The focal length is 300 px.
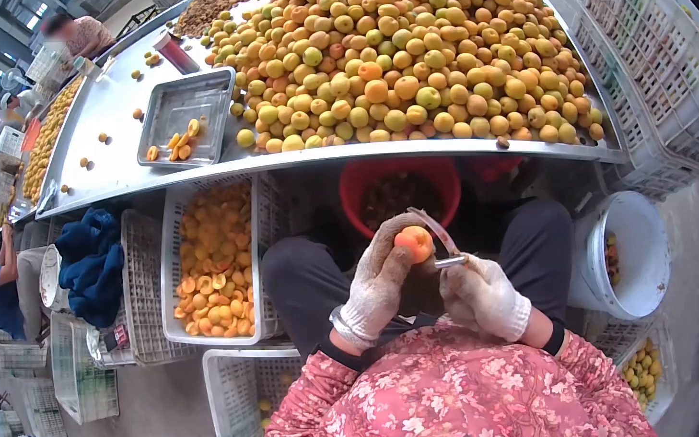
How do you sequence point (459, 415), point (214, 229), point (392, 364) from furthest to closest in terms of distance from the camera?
1. point (214, 229)
2. point (392, 364)
3. point (459, 415)

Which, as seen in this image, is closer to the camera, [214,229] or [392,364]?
[392,364]

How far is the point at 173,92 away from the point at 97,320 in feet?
2.490

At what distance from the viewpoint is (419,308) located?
1.486 feet

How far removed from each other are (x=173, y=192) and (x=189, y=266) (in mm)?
252

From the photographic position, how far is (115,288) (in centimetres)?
65.6

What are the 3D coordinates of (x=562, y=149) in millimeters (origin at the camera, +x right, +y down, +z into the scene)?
(420, -146, 456)

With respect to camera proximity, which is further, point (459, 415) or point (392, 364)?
point (392, 364)

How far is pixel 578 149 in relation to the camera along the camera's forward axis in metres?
0.450

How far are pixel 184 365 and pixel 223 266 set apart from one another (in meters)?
0.592

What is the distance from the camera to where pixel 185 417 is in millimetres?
908

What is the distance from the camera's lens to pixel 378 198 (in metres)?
0.870

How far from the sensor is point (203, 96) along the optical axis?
0.670 m

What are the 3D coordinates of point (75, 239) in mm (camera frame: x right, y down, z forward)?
(-860, 42, 621)

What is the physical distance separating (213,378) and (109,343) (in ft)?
1.243

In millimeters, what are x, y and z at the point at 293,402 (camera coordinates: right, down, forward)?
(-68, 226, 307)

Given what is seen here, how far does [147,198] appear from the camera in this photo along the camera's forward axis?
3.128 ft

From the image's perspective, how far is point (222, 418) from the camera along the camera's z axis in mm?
613

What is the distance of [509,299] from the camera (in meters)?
0.269

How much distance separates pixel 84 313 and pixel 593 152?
143.3cm

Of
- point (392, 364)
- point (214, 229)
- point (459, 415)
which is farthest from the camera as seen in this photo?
point (214, 229)

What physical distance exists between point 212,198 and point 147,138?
30.2 centimetres
